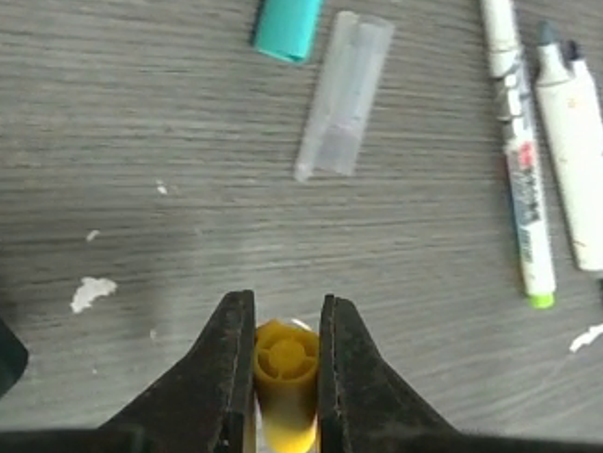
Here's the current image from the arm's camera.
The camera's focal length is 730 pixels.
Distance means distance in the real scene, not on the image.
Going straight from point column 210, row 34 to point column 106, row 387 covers three inches.
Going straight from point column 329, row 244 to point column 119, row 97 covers three inches.
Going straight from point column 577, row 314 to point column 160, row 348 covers eight inches.
